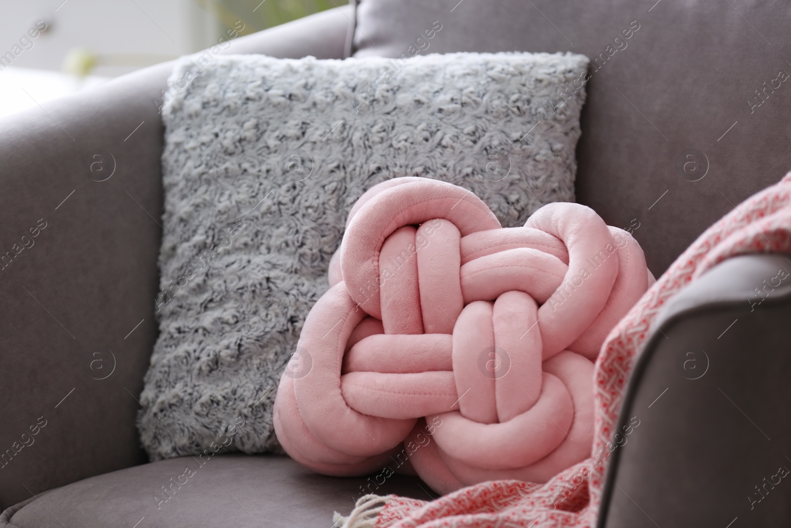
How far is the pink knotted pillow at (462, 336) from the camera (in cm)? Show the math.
Opposite edges: (545, 205), (440, 494)
Physical size: about 25.1 cm
Apparent size = sqrt((545 - 440)^2 + (494 - 205)^2) = 307 px
Focal length: about 1910 px
Depth = focal length * physical size / apparent size = 1910 * 25.1 / 307 = 156.2 cm
